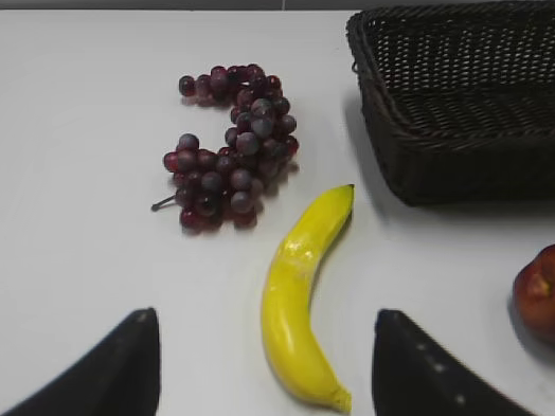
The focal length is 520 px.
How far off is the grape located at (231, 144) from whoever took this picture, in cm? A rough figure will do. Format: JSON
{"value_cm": 48}
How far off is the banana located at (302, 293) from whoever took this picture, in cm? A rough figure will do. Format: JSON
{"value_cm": 38}
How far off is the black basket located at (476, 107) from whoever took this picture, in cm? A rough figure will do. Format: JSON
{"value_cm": 56}
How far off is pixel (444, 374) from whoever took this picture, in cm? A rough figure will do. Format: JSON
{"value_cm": 9}
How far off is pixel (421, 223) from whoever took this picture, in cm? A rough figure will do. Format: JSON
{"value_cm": 47}
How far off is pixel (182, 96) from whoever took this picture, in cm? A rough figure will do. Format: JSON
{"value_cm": 58}
